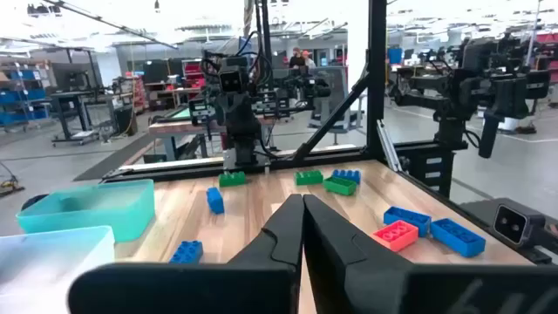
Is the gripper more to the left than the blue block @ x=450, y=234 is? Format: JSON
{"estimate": true}

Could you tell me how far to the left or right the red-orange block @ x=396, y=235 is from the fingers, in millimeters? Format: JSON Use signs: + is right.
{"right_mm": 150}

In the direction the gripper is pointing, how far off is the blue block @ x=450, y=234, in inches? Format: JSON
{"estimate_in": 9.1}

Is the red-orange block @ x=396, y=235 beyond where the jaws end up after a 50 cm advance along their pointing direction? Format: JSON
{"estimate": false}

